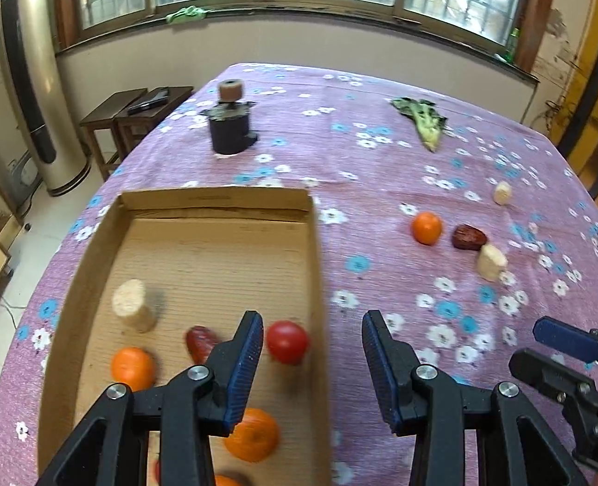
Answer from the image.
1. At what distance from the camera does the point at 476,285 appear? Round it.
Estimated at 25 cm.
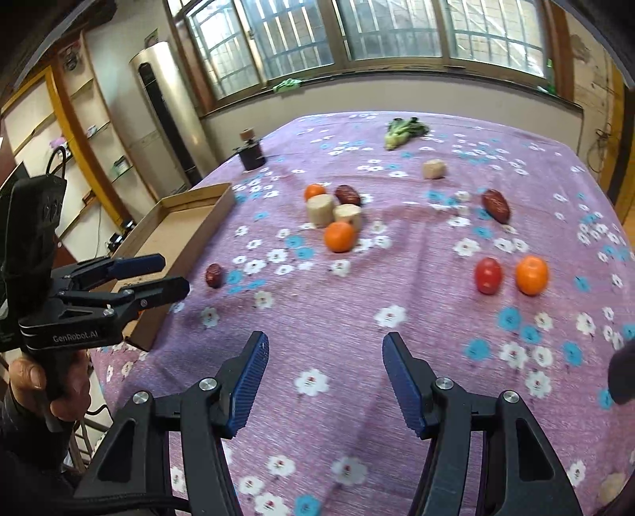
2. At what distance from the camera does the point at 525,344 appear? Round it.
Estimated at 14 cm.
